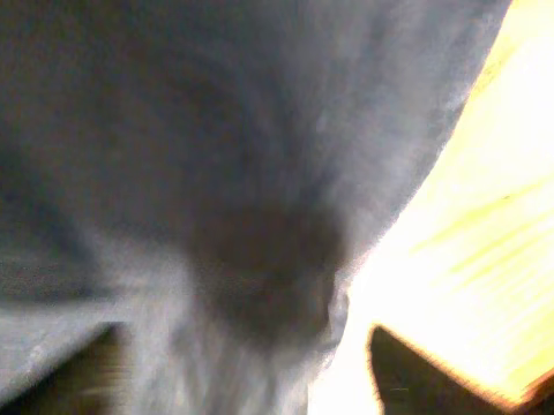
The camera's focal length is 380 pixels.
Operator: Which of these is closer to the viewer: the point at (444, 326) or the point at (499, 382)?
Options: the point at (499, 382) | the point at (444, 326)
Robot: the point at (444, 326)
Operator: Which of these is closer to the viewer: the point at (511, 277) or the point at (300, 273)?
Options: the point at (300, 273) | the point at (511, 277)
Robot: the point at (300, 273)
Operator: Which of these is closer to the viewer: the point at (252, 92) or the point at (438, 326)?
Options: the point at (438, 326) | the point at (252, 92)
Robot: the point at (252, 92)
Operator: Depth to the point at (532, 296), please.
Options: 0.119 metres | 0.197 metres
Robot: 0.197 metres
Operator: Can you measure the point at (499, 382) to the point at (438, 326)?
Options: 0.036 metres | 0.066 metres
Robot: 0.066 metres
